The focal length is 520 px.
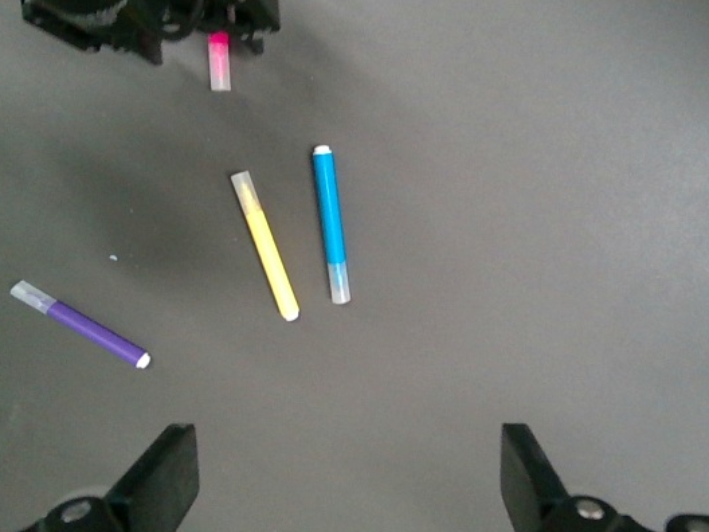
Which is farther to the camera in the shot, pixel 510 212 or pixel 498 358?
pixel 498 358

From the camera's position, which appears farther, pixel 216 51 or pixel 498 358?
pixel 498 358

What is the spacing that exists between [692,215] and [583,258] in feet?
0.31

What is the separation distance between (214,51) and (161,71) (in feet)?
0.16

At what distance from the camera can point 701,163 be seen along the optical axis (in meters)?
0.41

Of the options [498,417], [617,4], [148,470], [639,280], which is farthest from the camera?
[498,417]

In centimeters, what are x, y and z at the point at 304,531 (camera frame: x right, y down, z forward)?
(-4.9, 26.2, 51.6)

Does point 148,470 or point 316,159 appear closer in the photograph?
point 148,470

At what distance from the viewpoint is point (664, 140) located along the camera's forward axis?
41.0 centimetres

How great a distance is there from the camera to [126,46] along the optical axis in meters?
0.30

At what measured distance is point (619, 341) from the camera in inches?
17.73

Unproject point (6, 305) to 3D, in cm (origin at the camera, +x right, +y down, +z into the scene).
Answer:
(-31.9, 3.6, 48.5)

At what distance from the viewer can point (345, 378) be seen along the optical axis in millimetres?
477

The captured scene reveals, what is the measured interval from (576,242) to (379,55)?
0.742 feet

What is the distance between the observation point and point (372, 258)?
45.1 cm

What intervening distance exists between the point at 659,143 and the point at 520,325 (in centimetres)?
18.9

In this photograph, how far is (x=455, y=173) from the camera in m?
0.43

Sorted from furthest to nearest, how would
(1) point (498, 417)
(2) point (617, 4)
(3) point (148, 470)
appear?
1. (1) point (498, 417)
2. (2) point (617, 4)
3. (3) point (148, 470)

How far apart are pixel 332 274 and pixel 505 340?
16.4 centimetres

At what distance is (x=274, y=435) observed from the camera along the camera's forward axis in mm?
495

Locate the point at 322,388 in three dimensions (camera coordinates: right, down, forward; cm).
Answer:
(-2.9, 11.3, 48.1)

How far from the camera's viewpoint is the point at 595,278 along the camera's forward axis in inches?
17.32

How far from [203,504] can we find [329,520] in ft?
0.41
